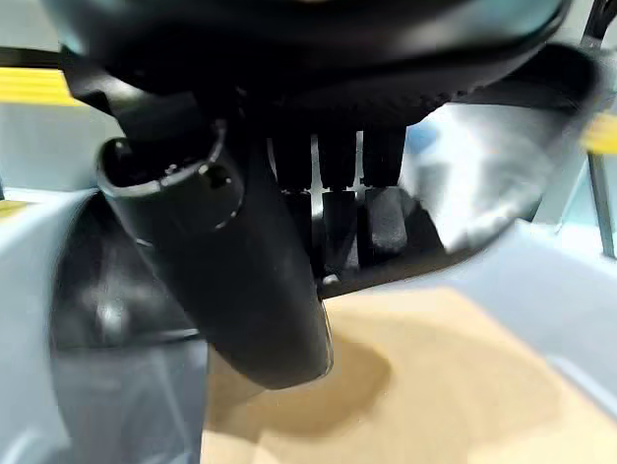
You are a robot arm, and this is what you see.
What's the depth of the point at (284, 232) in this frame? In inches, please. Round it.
3 in.
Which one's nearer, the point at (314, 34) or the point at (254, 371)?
The point at (314, 34).
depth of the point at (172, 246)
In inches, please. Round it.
2 in.
